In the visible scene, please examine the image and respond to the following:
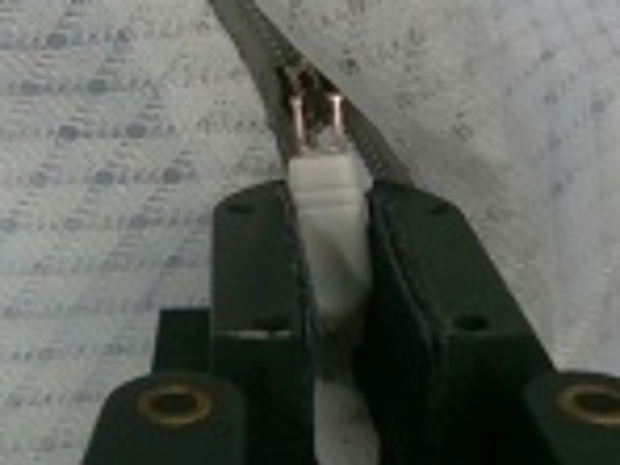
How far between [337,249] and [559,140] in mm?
72

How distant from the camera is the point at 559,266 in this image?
150 millimetres

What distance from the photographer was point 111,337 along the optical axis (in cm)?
12.1

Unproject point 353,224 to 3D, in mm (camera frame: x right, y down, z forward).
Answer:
(4, -1, 95)

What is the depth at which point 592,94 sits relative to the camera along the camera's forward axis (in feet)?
0.52

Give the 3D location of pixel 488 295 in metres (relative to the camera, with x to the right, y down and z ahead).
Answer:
(0.015, 0.005, 0.080)

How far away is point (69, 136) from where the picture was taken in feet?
0.41

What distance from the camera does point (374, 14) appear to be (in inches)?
4.08

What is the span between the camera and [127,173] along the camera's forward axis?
0.12 m

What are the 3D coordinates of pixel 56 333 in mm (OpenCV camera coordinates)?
(-35, 14, 123)

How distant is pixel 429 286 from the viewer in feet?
0.27

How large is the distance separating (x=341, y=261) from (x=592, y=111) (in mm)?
79

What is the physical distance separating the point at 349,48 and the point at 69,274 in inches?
2.02

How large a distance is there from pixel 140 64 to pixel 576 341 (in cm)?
8.2

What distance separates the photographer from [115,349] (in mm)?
122

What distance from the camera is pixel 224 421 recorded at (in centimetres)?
6.9

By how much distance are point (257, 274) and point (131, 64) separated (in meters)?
0.04
